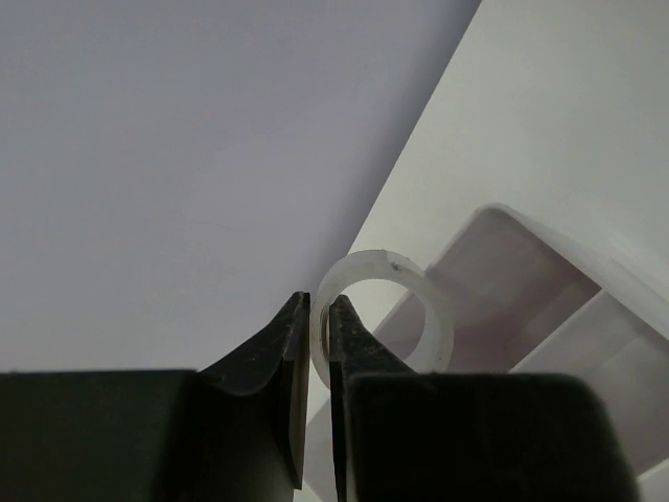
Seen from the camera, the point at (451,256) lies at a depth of 0.18 m.
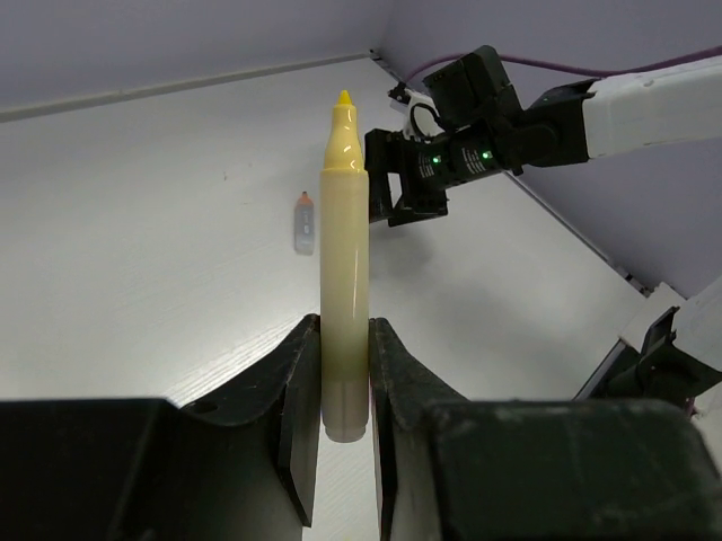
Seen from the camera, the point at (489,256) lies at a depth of 0.65 m.
